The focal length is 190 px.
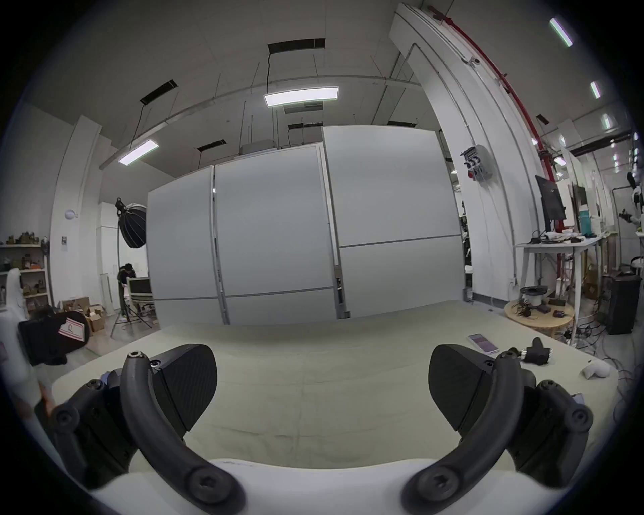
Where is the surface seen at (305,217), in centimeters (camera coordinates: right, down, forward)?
(-13.3, -32.5, 148.8)

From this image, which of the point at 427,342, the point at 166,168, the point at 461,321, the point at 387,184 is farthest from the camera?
the point at 166,168

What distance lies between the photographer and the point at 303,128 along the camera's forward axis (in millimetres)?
5951

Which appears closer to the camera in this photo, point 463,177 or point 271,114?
point 463,177

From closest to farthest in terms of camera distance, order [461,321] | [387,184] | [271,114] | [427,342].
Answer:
[427,342] → [461,321] → [387,184] → [271,114]

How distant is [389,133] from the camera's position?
146.8cm

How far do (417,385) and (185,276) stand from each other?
190.5 centimetres

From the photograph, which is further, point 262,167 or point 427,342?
point 262,167

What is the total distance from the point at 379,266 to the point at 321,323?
684 millimetres

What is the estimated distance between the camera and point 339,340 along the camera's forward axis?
80.8 cm

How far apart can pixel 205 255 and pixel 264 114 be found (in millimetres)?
5621

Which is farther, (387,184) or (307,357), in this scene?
(387,184)

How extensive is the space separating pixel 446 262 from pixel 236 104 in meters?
6.230

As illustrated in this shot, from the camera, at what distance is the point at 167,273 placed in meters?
1.505

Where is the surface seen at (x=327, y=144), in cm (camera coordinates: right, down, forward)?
(4.6, -98.0, 146.8)

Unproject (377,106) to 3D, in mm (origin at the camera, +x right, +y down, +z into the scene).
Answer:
(1842, -5020, 4852)

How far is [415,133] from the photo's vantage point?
1.471 m

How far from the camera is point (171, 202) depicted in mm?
1489

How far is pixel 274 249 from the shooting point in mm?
1494

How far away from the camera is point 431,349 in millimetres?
580

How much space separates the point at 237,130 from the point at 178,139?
87.63 inches

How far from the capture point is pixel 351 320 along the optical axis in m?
1.044

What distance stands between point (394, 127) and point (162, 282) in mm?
2773
